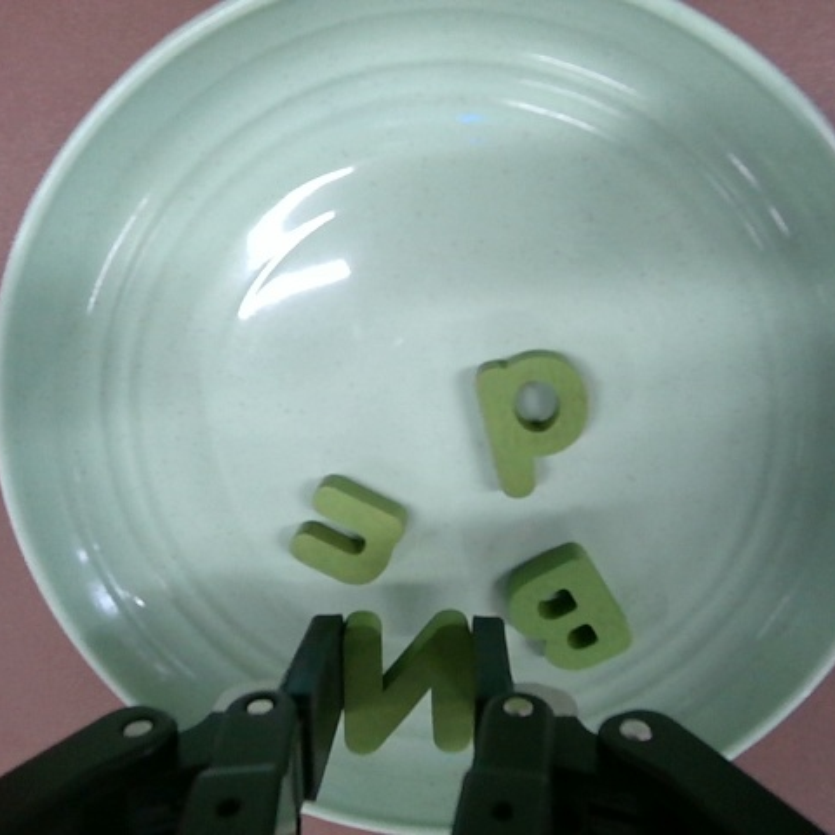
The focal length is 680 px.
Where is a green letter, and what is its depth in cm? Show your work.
Pixel: (564, 607)
Opposite edges: (533, 560), (594, 663)
Size in the image = sqrt((594 - 533)**2 + (663 - 560)**2) = 120 px
Physical size ~ 3.2 cm
Depth = focal length * physical size / size in the image = 680 * 3.2 / 120 = 18.1 cm
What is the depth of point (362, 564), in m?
0.170
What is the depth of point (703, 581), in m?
0.173
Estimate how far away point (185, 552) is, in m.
0.177
